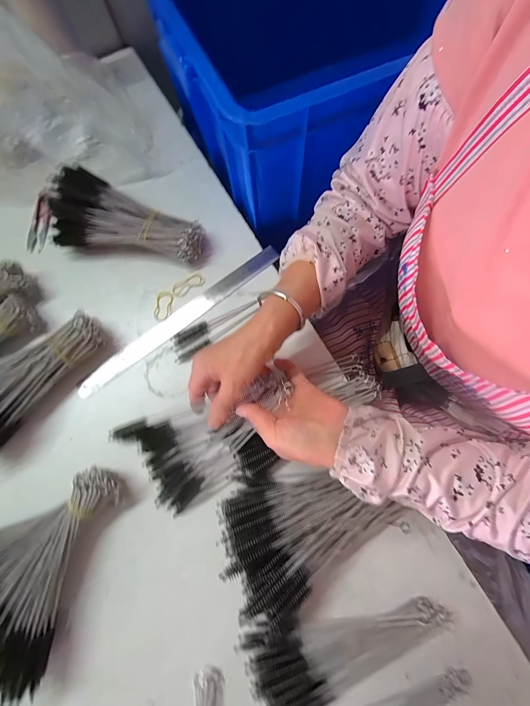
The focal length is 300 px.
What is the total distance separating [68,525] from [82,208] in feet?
1.268

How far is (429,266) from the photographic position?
0.761ft

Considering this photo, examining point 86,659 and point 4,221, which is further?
point 4,221

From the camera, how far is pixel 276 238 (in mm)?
475

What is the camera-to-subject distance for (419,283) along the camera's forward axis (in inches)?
9.29

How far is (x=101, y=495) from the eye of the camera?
321mm

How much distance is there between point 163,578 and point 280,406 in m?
0.246

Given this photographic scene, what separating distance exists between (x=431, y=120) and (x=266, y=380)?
0.262 meters

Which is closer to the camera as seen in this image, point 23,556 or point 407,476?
point 407,476

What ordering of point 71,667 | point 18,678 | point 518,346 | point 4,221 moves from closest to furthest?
point 518,346
point 18,678
point 71,667
point 4,221

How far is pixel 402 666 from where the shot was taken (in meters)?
0.308

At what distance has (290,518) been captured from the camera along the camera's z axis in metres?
0.316

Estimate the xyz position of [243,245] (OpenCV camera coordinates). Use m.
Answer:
(-0.031, -0.160, 0.439)

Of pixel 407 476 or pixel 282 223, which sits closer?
pixel 407 476

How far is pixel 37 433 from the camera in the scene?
0.377 meters

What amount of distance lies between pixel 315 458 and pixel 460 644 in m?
0.279

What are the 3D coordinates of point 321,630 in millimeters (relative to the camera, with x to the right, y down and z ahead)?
(60, 298, 316)

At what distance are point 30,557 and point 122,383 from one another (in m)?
0.201

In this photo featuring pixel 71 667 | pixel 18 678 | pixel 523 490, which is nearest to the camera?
pixel 523 490

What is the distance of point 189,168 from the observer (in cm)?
48.8

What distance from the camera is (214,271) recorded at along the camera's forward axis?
42.9cm

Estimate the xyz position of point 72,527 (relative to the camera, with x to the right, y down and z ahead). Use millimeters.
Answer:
(-203, 185, 313)

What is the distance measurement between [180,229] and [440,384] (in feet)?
1.307
